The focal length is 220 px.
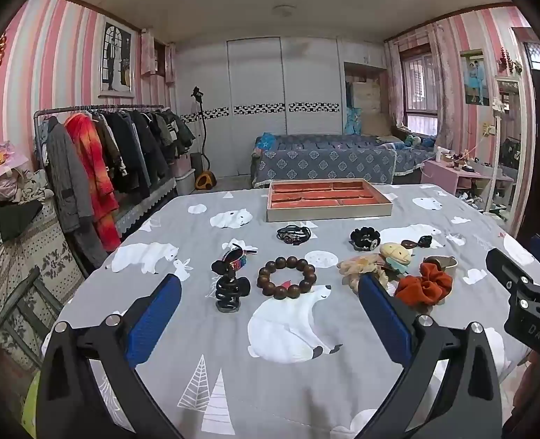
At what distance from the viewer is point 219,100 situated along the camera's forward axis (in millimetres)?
3235

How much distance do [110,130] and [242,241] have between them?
1.481 m

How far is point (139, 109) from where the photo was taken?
5.983ft

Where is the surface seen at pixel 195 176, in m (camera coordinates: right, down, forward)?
(-1.215, -0.694, 3.343)

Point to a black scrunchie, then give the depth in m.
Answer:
[364, 238], 0.415 m

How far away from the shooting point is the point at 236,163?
3.725m

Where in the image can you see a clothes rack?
(104, 150)

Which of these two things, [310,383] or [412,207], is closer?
[310,383]

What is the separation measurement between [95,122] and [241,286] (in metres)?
1.533

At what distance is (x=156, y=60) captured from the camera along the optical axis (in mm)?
2487

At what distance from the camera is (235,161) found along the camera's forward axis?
3706 millimetres

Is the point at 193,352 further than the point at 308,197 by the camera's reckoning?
No

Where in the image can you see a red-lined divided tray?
[327,212]

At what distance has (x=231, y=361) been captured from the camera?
0.210m

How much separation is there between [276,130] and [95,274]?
3.609 meters

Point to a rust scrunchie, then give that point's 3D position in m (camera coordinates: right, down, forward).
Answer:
(425, 284), at (0.210, 0.089, 0.227)

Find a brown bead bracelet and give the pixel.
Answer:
(286,277)

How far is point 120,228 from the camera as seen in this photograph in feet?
4.777

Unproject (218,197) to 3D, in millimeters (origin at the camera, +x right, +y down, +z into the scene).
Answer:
(-172, -75, 711)

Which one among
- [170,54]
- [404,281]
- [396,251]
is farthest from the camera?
[170,54]

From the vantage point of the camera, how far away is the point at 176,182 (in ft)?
9.238

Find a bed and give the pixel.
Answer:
(324, 160)

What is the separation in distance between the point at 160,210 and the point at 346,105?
3.741 m
